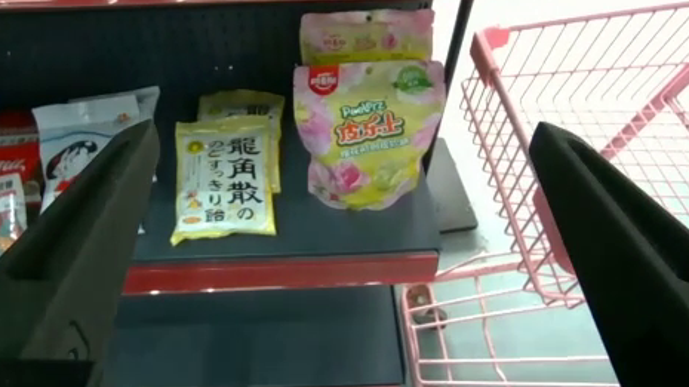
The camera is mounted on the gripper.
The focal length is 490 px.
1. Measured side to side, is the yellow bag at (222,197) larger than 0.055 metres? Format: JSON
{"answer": true}
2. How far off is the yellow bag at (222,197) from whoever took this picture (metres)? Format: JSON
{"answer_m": 0.63}
